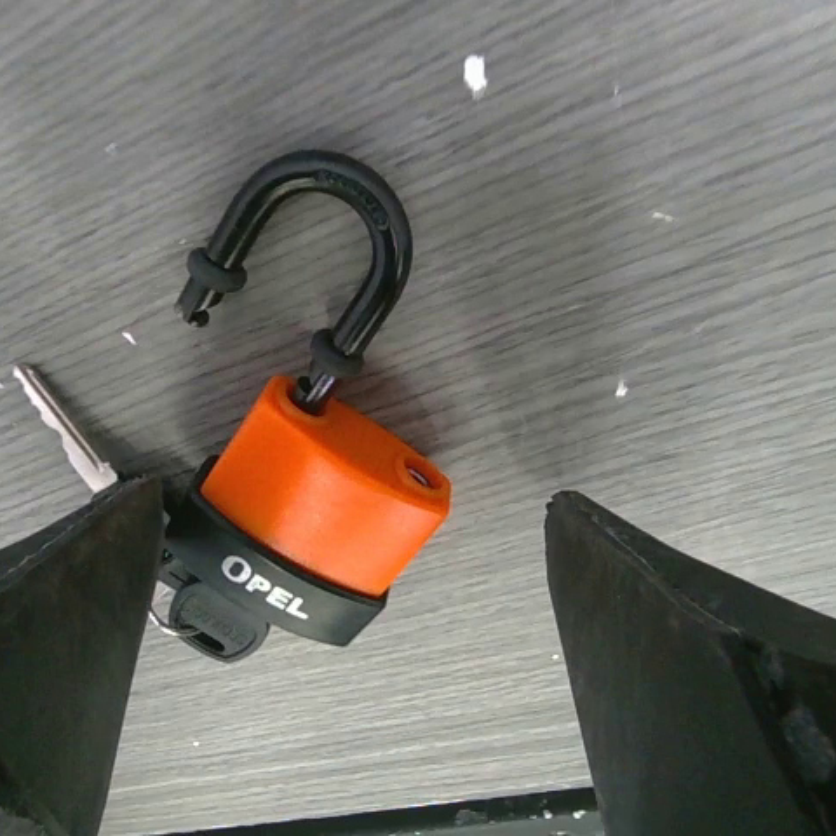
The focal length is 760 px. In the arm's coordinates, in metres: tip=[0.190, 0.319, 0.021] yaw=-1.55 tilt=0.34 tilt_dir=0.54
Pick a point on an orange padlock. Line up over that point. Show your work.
Orange padlock: at (326, 497)
Going straight down, the gripper lands at: (347, 505)
Error right in the image: about -0.002 m
Error up in the image: about 0.008 m
Image right, in the arm's axes = (cos(yaw), sin(yaw)) = (cos(-1.55), sin(-1.55)) = (0.021, -1.000)
Image up, in the arm's axes = (-sin(yaw), cos(yaw)) = (1.000, 0.021)
Move = error right * image right + error up * image up = -0.002 * (0.021, -1.000) + 0.008 * (1.000, 0.021) = (0.008, 0.002) m
New position = tip + move = (0.190, 0.319) + (0.008, 0.002) = (0.198, 0.321) m
Distance to move = sqrt(0.008^2 + 0.002^2) = 0.008 m
Lined up before moving (within 0.02 m)? 0.008 < 0.02, so yes
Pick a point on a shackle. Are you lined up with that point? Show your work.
Shackle: at (392, 239)
Going straight down, the gripper lands at: (347, 505)
Error right in the image: about 0.007 m
Error up in the image: about 0.053 m
Image right, in the arm's axes = (cos(yaw), sin(yaw)) = (cos(-1.55), sin(-1.55)) = (0.021, -1.000)
Image up, in the arm's axes = (-sin(yaw), cos(yaw)) = (1.000, 0.021)
Move = error right * image right + error up * image up = 0.007 * (0.021, -1.000) + 0.053 * (1.000, 0.021) = (0.053, -0.006) m
New position = tip + move = (0.190, 0.319) + (0.053, -0.006) = (0.243, 0.313) m
Distance to move = sqrt(0.053^2 + (-0.006)^2) = 0.053 m
Lined up (within 0.02 m)? 0.053 >= 0.02, so no
